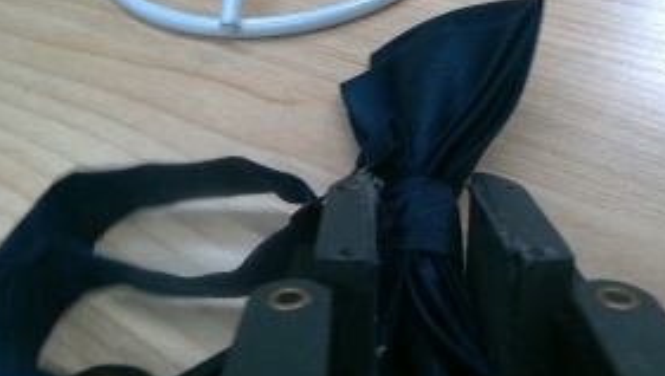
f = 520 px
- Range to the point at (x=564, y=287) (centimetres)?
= 7.0
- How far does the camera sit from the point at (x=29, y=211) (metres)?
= 0.128
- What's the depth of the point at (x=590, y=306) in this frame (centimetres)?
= 6.4
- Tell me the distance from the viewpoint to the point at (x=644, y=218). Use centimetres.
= 10.8
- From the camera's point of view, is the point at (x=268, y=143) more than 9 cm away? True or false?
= true
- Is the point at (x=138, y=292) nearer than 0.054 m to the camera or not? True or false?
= false
